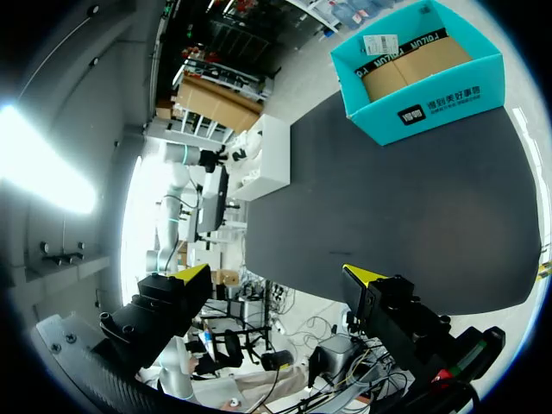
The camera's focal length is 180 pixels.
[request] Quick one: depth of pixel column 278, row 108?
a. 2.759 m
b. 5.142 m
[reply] a.
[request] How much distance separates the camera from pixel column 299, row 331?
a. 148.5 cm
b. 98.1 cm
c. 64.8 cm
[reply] a.
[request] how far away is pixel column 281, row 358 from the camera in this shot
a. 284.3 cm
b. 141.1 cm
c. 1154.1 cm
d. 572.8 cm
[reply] b.
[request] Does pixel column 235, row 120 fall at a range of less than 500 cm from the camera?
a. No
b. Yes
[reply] b.
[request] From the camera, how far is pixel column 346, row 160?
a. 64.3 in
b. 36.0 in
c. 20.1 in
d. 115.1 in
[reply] c.
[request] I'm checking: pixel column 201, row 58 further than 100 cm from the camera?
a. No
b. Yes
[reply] b.
